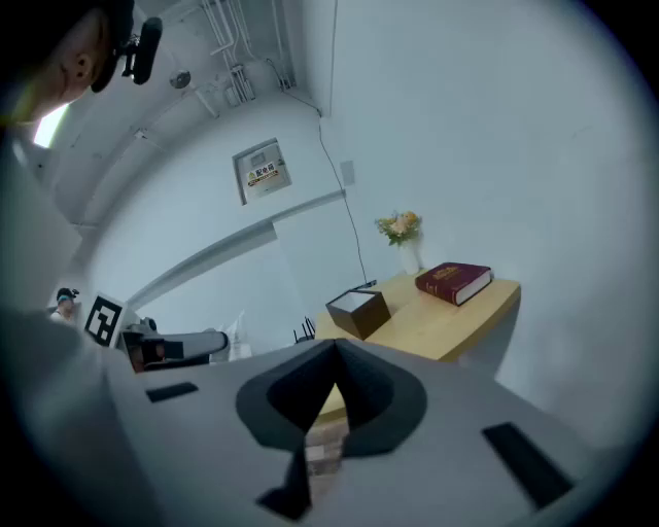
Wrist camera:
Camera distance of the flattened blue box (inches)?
flattened blue box not visible

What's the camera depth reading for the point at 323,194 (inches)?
approx. 46.9 in

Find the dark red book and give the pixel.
454,282

